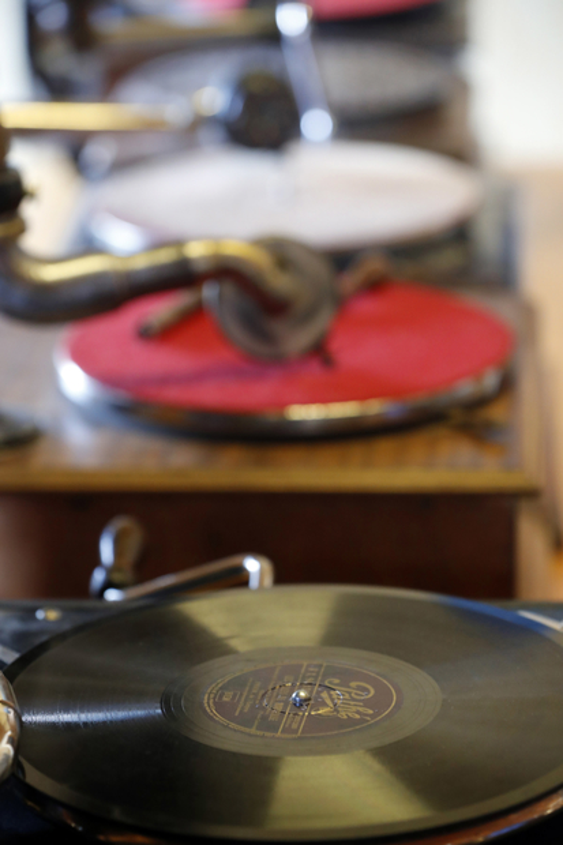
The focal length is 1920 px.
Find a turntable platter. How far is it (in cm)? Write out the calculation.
Position in the image: (303, 391)
Edge pixels: (62, 379), (511, 350)
Apparent size = sqrt((511 - 62)^2 + (379 - 350)^2) = 450 px
True size: about 25.0 cm
Distance from the camera = focal length * true size / apparent size = 1920 * 25.0 / 450 = 106.7 cm
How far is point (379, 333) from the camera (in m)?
1.130
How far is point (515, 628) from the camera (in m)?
0.708
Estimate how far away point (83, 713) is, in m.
0.667
